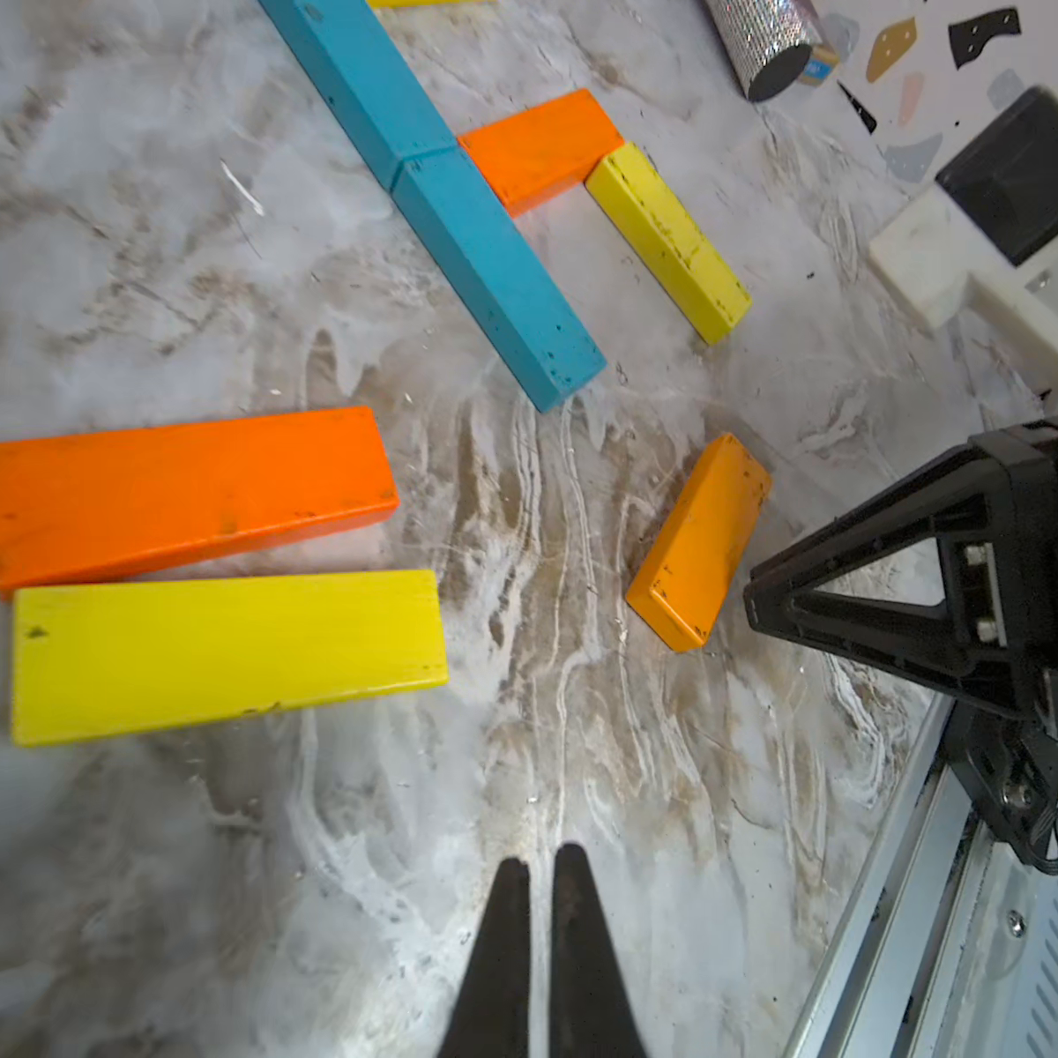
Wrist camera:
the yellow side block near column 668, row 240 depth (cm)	25.7
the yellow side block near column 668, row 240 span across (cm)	3.0
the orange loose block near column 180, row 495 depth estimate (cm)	13.5
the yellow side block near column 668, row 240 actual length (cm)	8.8
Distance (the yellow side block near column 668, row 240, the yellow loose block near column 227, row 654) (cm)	23.3
